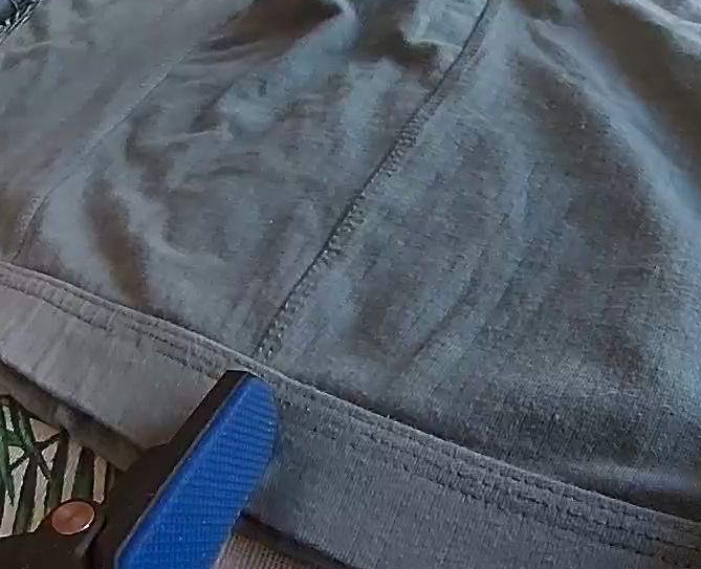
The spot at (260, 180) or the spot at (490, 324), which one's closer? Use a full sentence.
Measured from the camera, the closer of the spot at (490, 324) and the spot at (260, 180) is the spot at (490, 324).
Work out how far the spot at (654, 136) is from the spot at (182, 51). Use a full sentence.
The straight-line distance between the spot at (654, 136) and the spot at (182, 51) is 17.3 cm.
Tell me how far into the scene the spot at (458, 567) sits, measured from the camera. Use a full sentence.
The range from the camera to the spot at (458, 567) is 9.0 cm.
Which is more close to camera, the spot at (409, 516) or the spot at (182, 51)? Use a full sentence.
Looking at the spot at (409, 516) and the spot at (182, 51), the camera sits closer to the spot at (409, 516).
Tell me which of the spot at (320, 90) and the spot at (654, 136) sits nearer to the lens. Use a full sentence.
Between the spot at (320, 90) and the spot at (654, 136), the one that comes first in depth is the spot at (654, 136).
